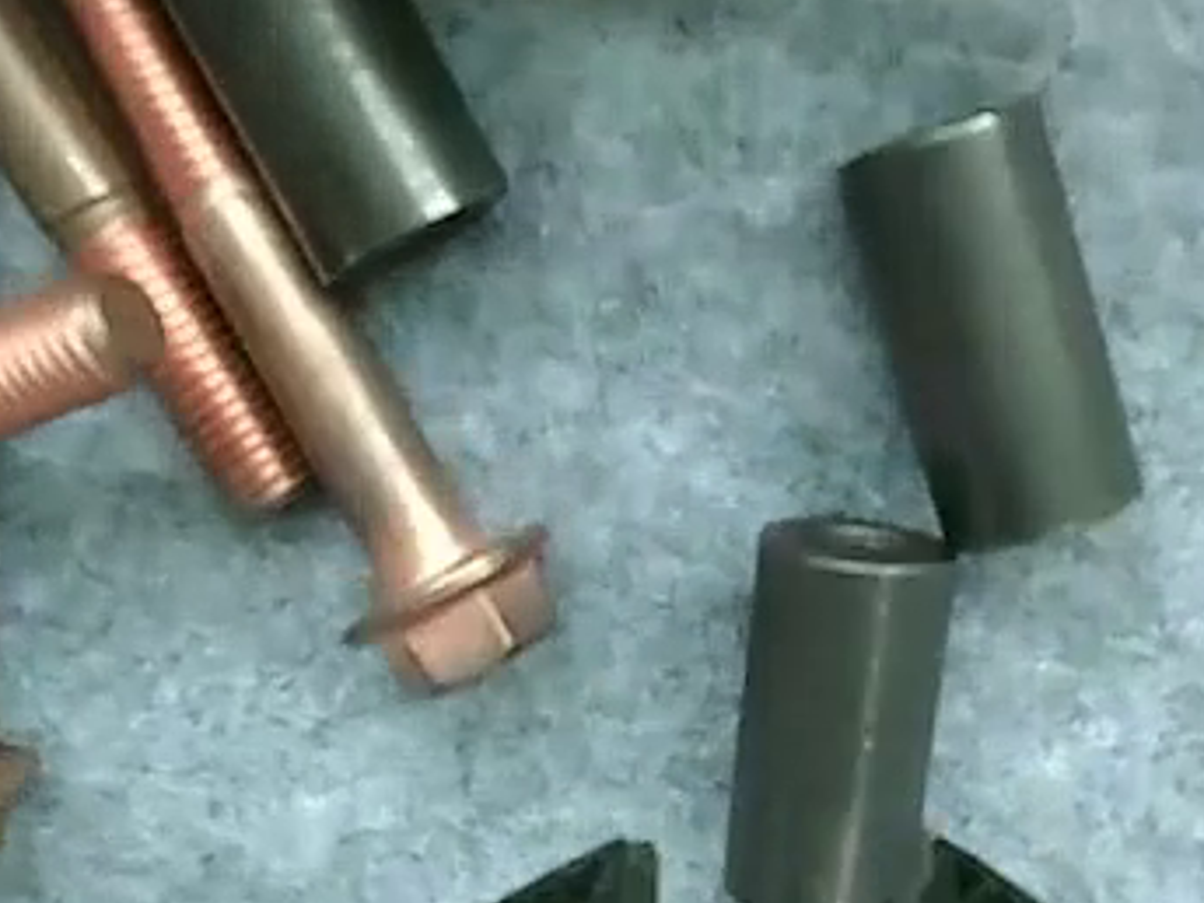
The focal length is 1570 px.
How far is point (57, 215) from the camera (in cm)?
13.4
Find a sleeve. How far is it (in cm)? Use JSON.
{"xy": [838, 719], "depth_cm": 13.4}
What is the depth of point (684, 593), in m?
0.148
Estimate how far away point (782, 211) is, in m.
0.139
